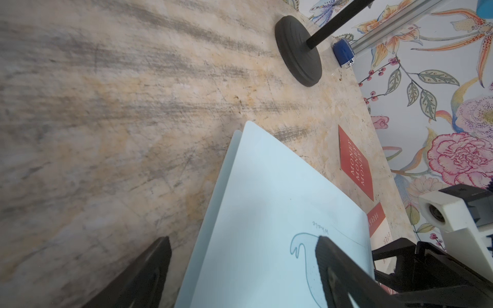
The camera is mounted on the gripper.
Tool tip moves 3.9 in along its heading. Still short of the cover at pixel column 266, row 199 afterwards? (Y/N)

N

On which side, left or right, of the fingers is the cover at pixel column 266, row 199?

right

